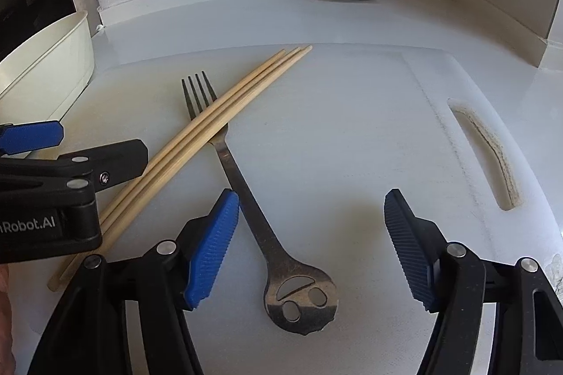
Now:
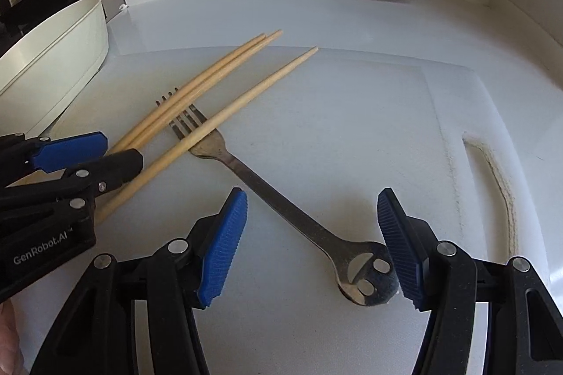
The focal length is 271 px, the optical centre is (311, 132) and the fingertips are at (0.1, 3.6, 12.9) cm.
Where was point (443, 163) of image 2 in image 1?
[435, 125]
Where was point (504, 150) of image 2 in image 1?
[487, 113]
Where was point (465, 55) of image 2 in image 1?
[436, 42]
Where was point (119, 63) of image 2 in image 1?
[110, 74]
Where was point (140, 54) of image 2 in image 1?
[131, 64]
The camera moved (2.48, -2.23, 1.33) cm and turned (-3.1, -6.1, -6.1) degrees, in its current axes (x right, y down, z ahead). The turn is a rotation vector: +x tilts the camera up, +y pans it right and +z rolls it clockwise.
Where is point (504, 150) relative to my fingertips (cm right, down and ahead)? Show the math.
Same point in image 1: (487, 113)
Lens distortion: too large to triangulate
Estimated depth ≈ 15.0 cm
Right of the camera ≈ 13.2 cm
Down from the camera ≈ 1.2 cm
Offset = (right, down, depth) − fingertips = (13.2, 1.2, 15.0) − (0.1, 3.6, 12.9) = (13.1, -2.4, 2.1) cm
Is that point where the fingertips would close? no
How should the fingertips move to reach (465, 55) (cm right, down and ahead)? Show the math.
Same point in image 1: (436, 42)
Lens distortion: too large to triangulate
Estimated depth ≈ 24.7 cm
Right of the camera ≈ 16.4 cm
Down from the camera ≈ -8.2 cm
Offset = (right, down, depth) − fingertips = (16.4, -8.2, 24.7) − (0.1, 3.6, 12.9) = (16.3, -11.8, 11.8) cm
Is that point where the fingertips would close? no
